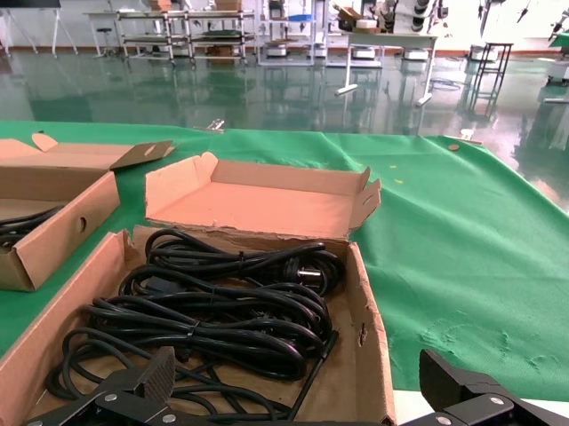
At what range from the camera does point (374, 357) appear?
0.23 metres

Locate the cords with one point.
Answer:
[222,301]

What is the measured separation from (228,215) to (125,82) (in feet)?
13.66

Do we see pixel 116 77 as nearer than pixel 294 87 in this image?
No

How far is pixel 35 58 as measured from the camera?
489.6 cm

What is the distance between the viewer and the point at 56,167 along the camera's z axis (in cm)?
47.0

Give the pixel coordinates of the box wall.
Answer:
[368,358]

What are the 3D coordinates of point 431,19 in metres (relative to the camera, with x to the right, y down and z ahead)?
(1.078, -1.448, 2.558)

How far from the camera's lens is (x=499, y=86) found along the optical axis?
11.251 feet

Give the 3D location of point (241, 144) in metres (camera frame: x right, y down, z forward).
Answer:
(-0.086, -0.136, 0.670)

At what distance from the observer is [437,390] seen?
0.12m

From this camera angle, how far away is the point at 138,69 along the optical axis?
4369 millimetres

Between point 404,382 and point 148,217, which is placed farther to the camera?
point 148,217

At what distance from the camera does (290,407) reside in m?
0.24

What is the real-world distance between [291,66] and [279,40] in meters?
0.43

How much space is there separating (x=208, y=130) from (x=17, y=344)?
0.57 meters

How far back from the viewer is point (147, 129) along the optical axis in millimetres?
752

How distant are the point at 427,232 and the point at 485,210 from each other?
10.6 centimetres

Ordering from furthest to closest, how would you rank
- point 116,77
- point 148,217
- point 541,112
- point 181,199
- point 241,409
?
point 116,77 > point 541,112 > point 181,199 > point 148,217 > point 241,409
